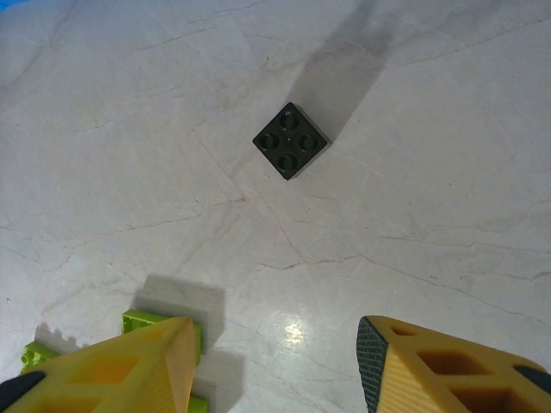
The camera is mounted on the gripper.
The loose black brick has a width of 33 mm.
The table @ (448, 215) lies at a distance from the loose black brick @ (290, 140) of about 97 mm.
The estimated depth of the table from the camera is 187 mm.
